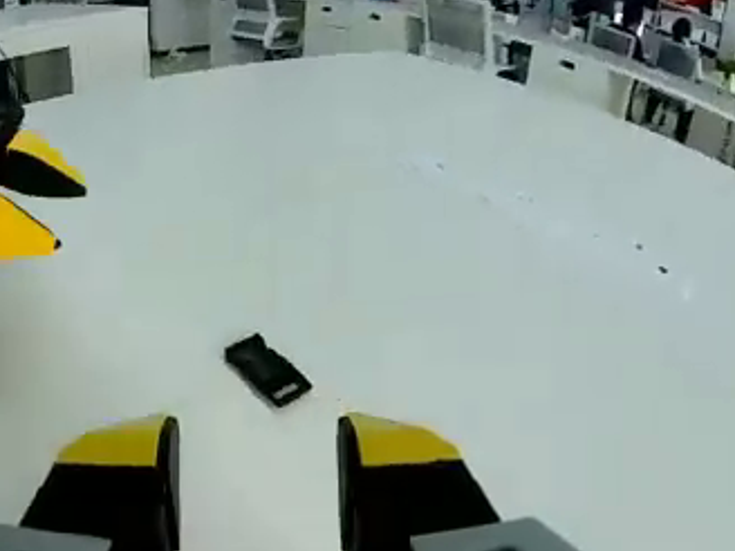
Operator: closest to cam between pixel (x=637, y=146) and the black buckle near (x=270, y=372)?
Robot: black buckle near (x=270, y=372)
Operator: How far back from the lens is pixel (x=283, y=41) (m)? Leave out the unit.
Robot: 3.125
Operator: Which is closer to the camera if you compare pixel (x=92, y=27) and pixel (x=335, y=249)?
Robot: pixel (x=335, y=249)
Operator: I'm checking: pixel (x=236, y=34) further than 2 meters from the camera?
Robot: Yes
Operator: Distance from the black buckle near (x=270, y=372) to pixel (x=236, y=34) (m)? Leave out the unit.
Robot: 3.625
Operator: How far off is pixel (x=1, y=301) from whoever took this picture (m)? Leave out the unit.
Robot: 0.208
